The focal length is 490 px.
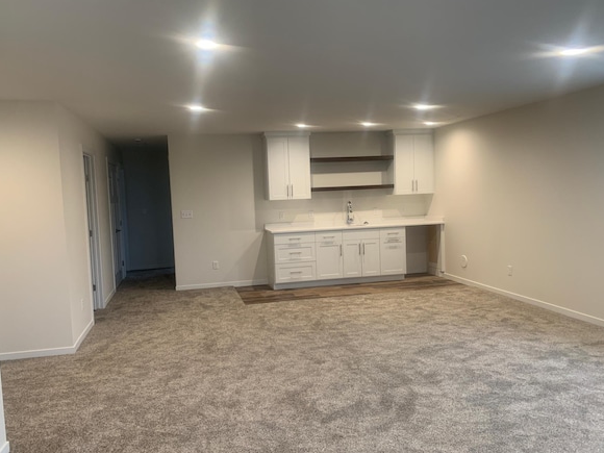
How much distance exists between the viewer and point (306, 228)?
7254 mm

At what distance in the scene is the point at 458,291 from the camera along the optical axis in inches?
259

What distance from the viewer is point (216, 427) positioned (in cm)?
300

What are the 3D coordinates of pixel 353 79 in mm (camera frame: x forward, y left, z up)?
(4004, -418, 1190)

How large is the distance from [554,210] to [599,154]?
0.78 metres

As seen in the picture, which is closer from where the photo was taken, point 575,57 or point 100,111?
point 575,57

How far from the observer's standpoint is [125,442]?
2.86 meters

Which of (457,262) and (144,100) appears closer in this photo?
(144,100)

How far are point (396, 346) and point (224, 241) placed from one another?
3.80 metres

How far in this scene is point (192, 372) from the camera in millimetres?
3950

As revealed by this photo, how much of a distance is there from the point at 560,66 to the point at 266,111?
288 cm

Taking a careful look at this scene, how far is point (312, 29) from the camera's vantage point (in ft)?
8.94

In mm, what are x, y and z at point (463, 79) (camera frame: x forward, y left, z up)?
(4143, -1356, 1230)

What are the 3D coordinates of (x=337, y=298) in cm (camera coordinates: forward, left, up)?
(647, -47, -94)

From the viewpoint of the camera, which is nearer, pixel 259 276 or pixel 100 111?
pixel 100 111

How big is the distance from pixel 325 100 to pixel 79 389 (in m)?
3.33

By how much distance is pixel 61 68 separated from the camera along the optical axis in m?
3.33

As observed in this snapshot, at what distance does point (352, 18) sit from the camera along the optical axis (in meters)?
2.56

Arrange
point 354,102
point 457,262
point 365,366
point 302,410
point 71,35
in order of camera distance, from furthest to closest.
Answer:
point 457,262, point 354,102, point 365,366, point 302,410, point 71,35

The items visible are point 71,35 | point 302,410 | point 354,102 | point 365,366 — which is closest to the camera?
point 71,35

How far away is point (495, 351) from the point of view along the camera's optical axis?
417 centimetres

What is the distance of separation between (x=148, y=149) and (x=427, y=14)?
794 centimetres

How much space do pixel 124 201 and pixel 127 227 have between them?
1.67ft
